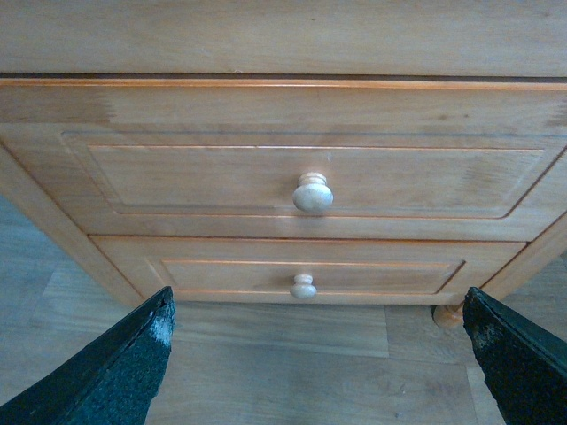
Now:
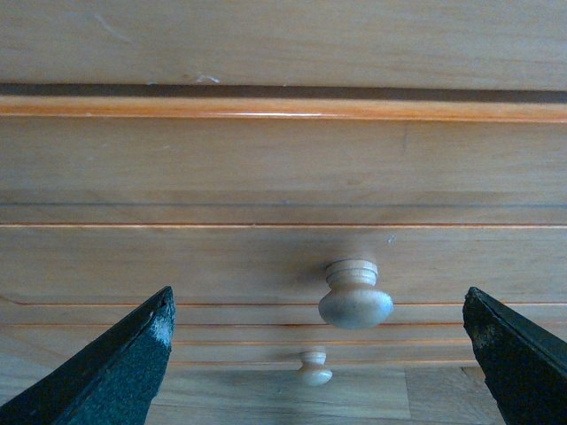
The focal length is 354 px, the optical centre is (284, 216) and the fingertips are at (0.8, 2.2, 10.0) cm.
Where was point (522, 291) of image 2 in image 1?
[421, 204]
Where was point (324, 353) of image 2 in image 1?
[311, 276]
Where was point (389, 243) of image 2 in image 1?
[328, 160]
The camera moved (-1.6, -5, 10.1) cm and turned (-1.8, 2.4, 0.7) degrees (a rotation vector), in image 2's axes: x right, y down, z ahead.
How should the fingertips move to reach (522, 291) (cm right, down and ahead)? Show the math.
Match in image 1: (421, 204)
Lens distortion: small
Corrected for the turn = (421, 204) rotated by (1.8, -2.4, -0.7) degrees = (404, 192)
Parallax in x = 404 - 522 = -118 px
Pixels from centre = 404 - 284 = 120 px
Depth = (focal length · move right - pixels from centre · move ahead) / parallax = (354 · (-1.6) - 120 · 10.1) / (-118) = (-566.4 - 1212) / (-118) = -1778.4 / (-118) = 15.1 cm
Right of the camera = (x - centre x) · depth / focal length = (522 - 284) · 15.1 / 354 = 10.2 cm
Down from the camera = (y - centre y) · depth / focal length = (291 - 216) · 15.1 / 354 = 3.2 cm
From the fingertips = (right, down, depth) - fingertips = (10.2, 3.2, 15.1) - (0.8, 2.2, 10.0) = (9.4, 1.0, 5.1) cm
Between the fingers? no
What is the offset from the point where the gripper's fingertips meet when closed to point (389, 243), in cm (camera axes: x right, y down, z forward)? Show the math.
Match in image 1: (328, 160)
Lens distortion: small
Corrected for the turn = (328, 160) rotated by (1.8, -2.4, -0.7) degrees = (312, 148)
Parallax in y = 148 - 243 = -95 px
Pixels from centre = 148 - 216 = -68 px
Depth = (focal length · move down - pixels from centre · move ahead) / parallax = (354 · (-5) - (-68) · 10.1) / (-95) = (-1770 - (-686.8)) / (-95) = -1083.2 / (-95) = 11.4 cm
Right of the camera = (x - centre x) · depth / focal length = (389 - 284) · 11.4 / 354 = 3.4 cm
Down from the camera = (y - centre y) · depth / focal length = (243 - 216) · 11.4 / 354 = 0.9 cm
From the fingertips = (right, down, depth) - fingertips = (3.4, 0.9, 11.4) - (0.8, 2.2, 10.0) = (2.6, -1.3, 1.4) cm
Between the fingers? no
